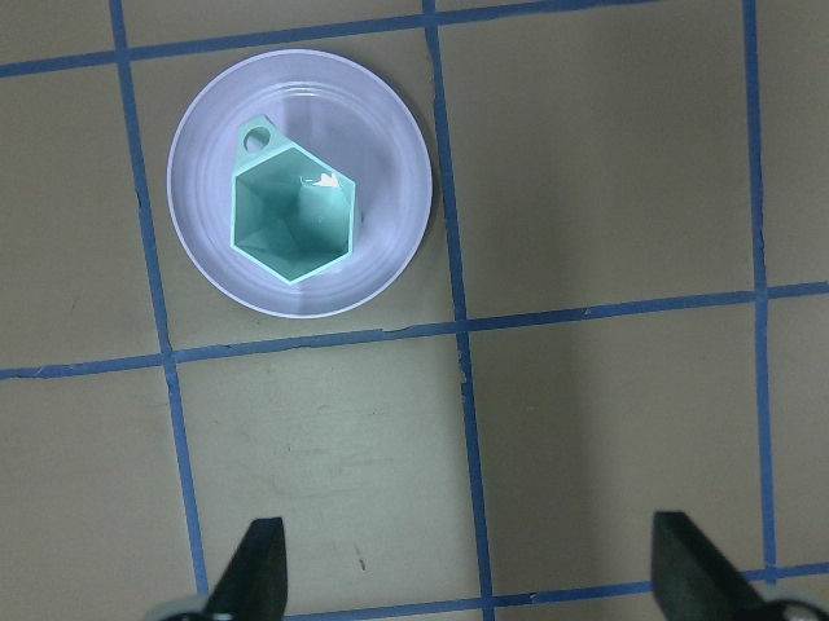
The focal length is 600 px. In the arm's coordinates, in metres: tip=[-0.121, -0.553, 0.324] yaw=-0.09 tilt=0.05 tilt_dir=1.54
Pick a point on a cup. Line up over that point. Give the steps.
Cup: at (292, 224)
Spot straight below the gripper: (438, 358)
Offset right in the picture: about -0.113 m
Offset up in the picture: about 0.111 m
Picture right, in the arm's axes = (cos(yaw), sin(yaw)) = (cos(-0.09), sin(-0.09)) = (0.996, -0.090)
Picture up, in the arm's axes = (-sin(yaw), cos(yaw)) = (0.090, 0.996)
Move = offset right * picture right + offset up * picture up = -0.113 * (0.996, -0.090) + 0.111 * (0.090, 0.996) = (-0.103, 0.121) m
Goal = tip + move = (-0.121, -0.553) + (-0.103, 0.121) = (-0.224, -0.432) m
Length of the move = sqrt((-0.103)^2 + 0.121^2) = 0.159 m
Lined up before moving (within 0.02 m)? 0.159 >= 0.02, so no
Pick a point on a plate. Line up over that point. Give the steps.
Plate: at (209, 154)
Spot straight below the gripper: (438, 358)
Offset right in the picture: about -0.175 m
Offset up in the picture: about 0.166 m
Picture right, in the arm's axes = (cos(yaw), sin(yaw)) = (cos(-0.09), sin(-0.09)) = (0.996, -0.090)
Picture up, in the arm's axes = (-sin(yaw), cos(yaw)) = (0.090, 0.996)
Move = offset right * picture right + offset up * picture up = -0.175 * (0.996, -0.090) + 0.166 * (0.090, 0.996) = (-0.159, 0.181) m
Goal = tip + move = (-0.121, -0.553) + (-0.159, 0.181) = (-0.280, -0.372) m
Length of the move = sqrt((-0.159)^2 + 0.181^2) = 0.241 m
Lined up before moving (within 0.02 m)? 0.241 >= 0.02, so no
